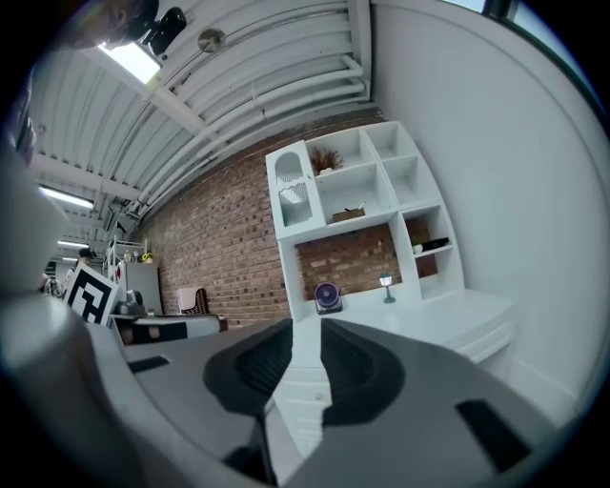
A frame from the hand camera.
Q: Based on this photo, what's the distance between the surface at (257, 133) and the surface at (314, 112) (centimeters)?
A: About 64 cm
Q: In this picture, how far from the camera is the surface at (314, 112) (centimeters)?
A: About 119 cm
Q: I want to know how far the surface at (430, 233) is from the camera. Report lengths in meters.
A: About 0.78 m
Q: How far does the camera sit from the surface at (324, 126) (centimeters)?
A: About 121 cm
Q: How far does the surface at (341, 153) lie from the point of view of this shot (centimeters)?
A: About 101 cm
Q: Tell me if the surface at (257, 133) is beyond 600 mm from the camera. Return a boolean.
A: True
